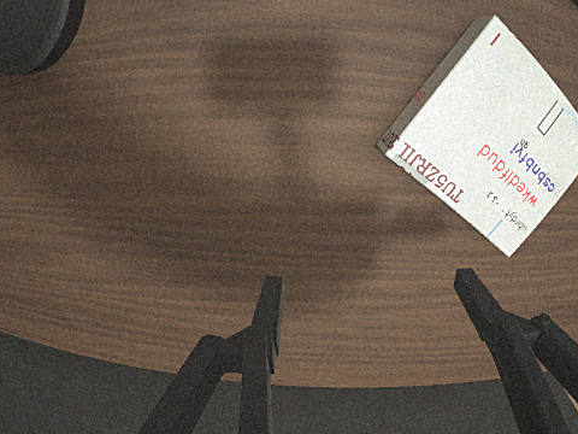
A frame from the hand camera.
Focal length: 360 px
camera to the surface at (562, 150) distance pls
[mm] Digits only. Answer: 167
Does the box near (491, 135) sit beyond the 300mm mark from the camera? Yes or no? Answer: no
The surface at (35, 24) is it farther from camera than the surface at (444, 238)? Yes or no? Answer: no
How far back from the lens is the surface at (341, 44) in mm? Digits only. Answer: 179
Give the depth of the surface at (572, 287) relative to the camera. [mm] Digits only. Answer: 238
